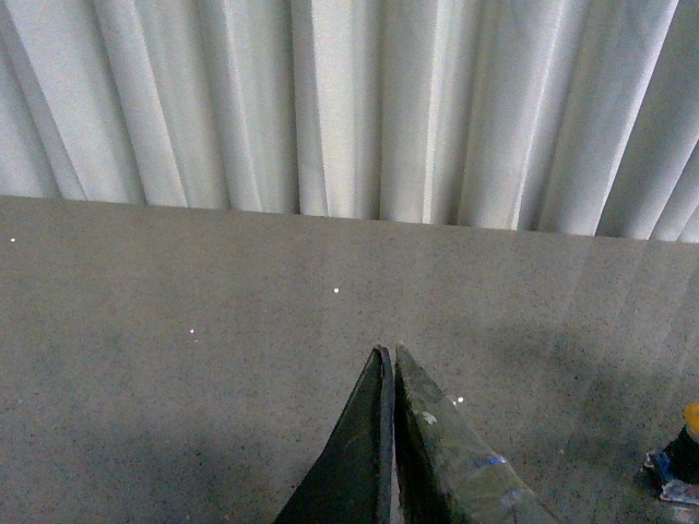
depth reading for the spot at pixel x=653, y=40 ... 50.8 cm
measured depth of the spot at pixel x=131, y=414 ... 38.4 cm
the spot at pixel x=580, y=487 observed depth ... 32.3 cm
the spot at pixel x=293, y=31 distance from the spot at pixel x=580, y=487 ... 58.2 cm
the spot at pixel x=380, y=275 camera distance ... 57.9 cm
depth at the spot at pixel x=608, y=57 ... 53.7 cm
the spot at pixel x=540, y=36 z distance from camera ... 53.0 cm
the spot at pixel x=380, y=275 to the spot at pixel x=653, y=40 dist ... 42.7 cm
